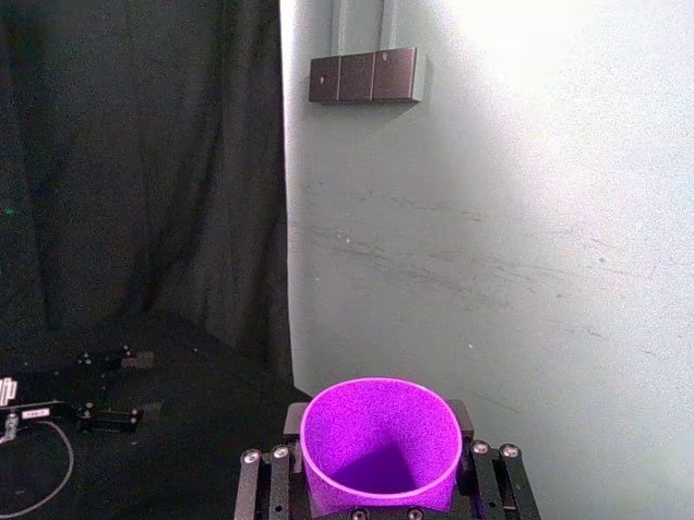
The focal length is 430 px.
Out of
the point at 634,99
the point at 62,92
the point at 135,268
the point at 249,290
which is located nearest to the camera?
the point at 634,99

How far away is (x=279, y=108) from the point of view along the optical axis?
94.0 centimetres

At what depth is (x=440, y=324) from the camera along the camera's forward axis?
32.52 inches

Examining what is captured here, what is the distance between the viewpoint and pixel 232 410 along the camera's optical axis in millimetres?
617

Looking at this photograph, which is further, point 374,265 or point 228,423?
point 374,265

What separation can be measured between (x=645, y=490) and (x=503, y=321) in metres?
0.314

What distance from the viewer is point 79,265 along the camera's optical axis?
818 millimetres

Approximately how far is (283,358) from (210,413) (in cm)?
41.0

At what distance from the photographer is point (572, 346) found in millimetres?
675

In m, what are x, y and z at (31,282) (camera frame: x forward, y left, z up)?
(0.768, 0.570, -0.041)

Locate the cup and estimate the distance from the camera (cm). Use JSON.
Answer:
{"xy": [381, 438], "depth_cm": 16.0}

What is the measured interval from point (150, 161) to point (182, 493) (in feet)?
2.084

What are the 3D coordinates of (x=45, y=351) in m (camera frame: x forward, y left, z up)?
(0.736, 0.522, -0.159)

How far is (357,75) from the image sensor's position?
836mm

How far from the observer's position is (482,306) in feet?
2.511

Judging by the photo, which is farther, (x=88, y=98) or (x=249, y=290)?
(x=249, y=290)

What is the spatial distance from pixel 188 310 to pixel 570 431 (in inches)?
31.75

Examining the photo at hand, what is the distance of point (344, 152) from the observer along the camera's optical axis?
92.3cm
